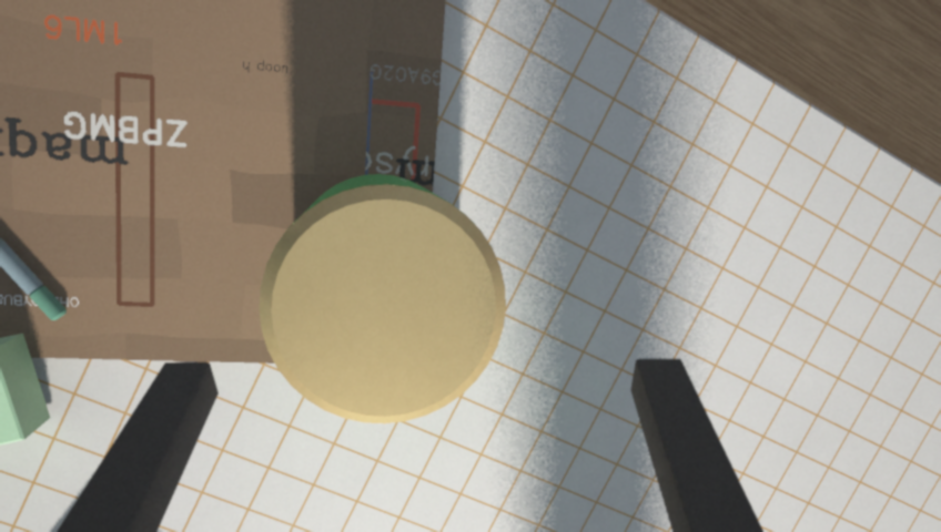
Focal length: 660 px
Prompt: Forward distance along the gripper's pointing direction, fingertips to the can in inches? Roughly is fine.
Response: 2 inches.

Prompt: From fingertips to the point at [482, 128], what's the distance in inches? Roughly is fine.
Response: 7 inches.

Prompt: The gripper must shift which way to line up with the can, left or right?
Response: Left.

Prompt: How much more must the gripper move forward for its fingers to be level with the point at [861, 431] in inches? Roughly is fine.
Response: 6 inches.

Prompt: Do we move right or left to line up with the point at [861, 431]?
Response: Right.

Prompt: How far ahead of the fingertips, along the gripper's axis, is the point at [73, 1] in inches? Roughly is fine.
Response: 7 inches.

Prompt: Is the point at [73, 1] located at the right of the gripper, in this picture? Reply YES or NO.
Response: NO.

